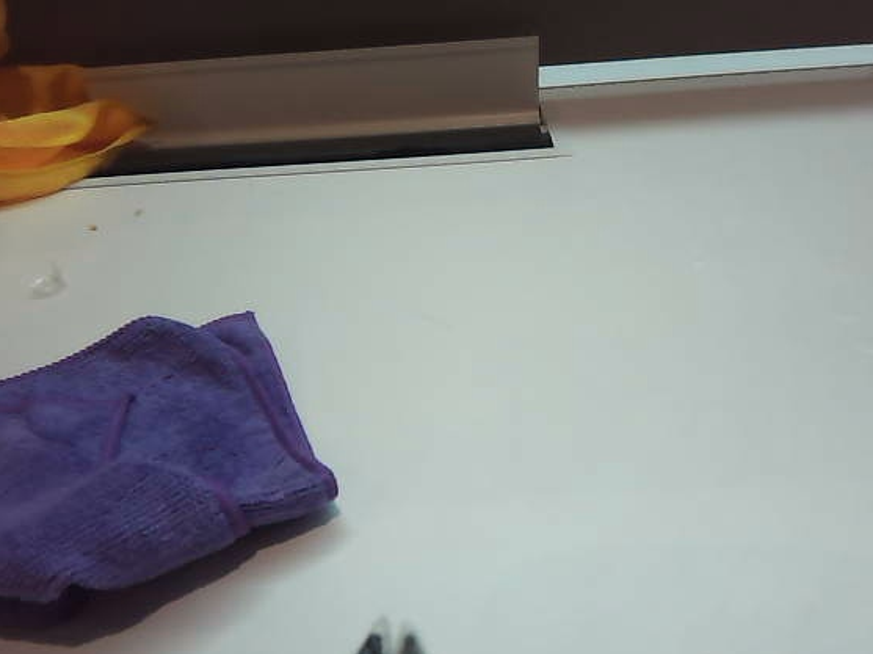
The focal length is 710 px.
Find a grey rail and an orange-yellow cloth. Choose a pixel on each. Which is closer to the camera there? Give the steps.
Grey rail: pixel (320, 93), depth ~ 58.0 cm
Orange-yellow cloth: pixel (14, 126), depth ~ 50.9 cm
Depths: 50.9 < 58.0
Closer to the camera: orange-yellow cloth
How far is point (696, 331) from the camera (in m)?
0.34
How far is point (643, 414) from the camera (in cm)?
29.7
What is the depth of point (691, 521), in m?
0.25
